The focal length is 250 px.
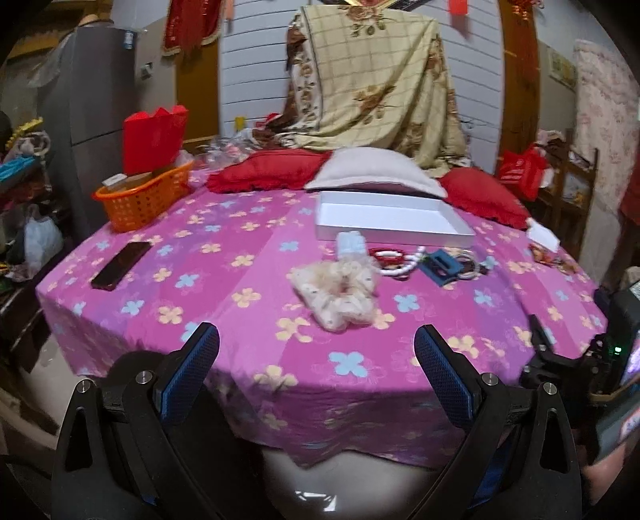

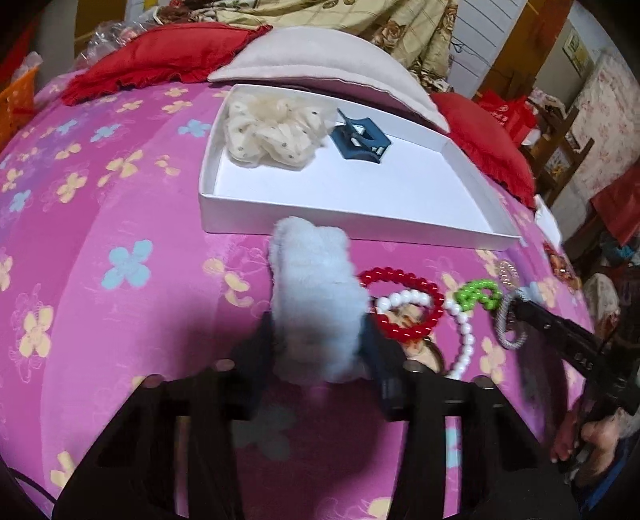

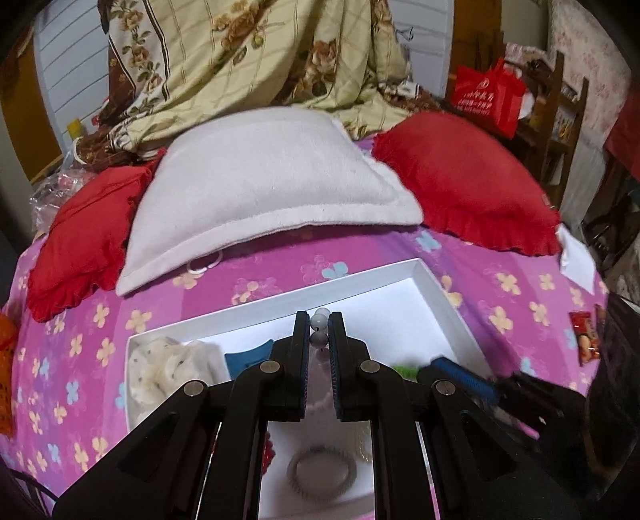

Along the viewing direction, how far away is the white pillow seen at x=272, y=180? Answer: 26.6 centimetres.
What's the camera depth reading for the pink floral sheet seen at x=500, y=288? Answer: 25.9 centimetres.
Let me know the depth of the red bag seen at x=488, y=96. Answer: 64.5 centimetres.
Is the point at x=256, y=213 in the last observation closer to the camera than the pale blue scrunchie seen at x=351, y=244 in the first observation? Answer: Yes.
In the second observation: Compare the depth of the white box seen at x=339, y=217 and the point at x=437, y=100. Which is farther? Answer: The point at x=437, y=100.
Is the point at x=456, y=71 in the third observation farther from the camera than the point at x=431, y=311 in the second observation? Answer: Yes.
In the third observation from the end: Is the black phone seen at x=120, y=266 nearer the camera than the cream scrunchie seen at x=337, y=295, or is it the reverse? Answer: The cream scrunchie.
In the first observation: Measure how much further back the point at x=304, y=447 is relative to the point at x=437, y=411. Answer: 7.8 centimetres.
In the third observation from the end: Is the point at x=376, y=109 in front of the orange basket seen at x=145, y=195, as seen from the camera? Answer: No.
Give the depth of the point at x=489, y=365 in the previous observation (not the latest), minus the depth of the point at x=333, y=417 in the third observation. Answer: -3.2 centimetres.
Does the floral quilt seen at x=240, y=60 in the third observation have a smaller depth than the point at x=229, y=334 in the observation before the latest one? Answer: No.
